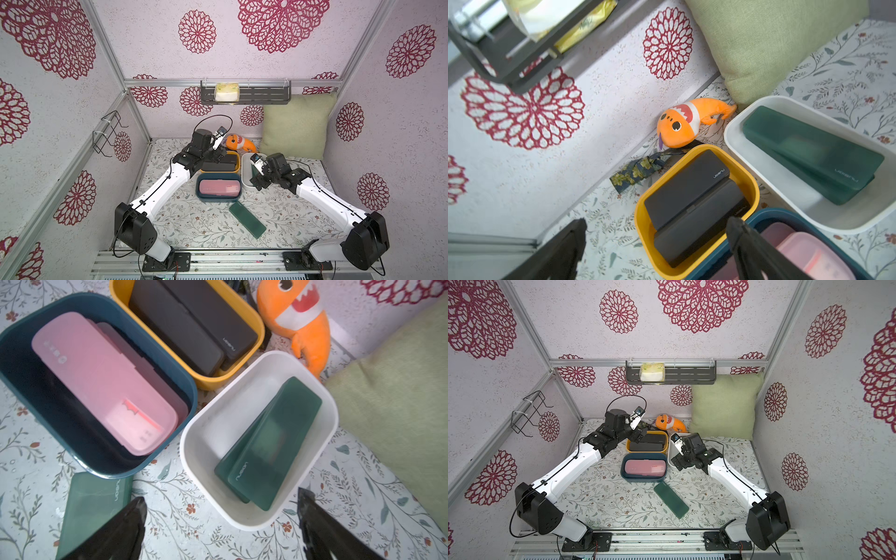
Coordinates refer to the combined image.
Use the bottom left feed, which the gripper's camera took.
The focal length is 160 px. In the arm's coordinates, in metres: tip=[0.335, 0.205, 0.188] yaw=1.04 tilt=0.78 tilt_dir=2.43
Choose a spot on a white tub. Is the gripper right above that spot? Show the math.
White tub: at (205, 449)
Going straight down, the gripper lands at: (207, 487)
Gap right in the picture ≈ 0.001 m
Gap up in the picture ≈ 0.050 m
Picture right, in the arm's axes = (cos(yaw), sin(yaw)) = (cos(1.04), sin(1.04)) = (0.506, 0.862)
Picture up, in the arm's axes = (-sin(yaw), cos(yaw)) = (-0.862, 0.506)
Move = gap right * picture right + gap up * picture up = 0.001 * (0.506, 0.862) + 0.050 * (-0.862, 0.506) = (-0.043, 0.026) m
Goal = tip + move = (0.335, 0.205) + (-0.043, 0.026) = (0.292, 0.231) m
Length of the move = sqrt((-0.043)^2 + 0.026^2) = 0.050 m
Lined up (within 0.02 m)? 0.050 >= 0.02, so no
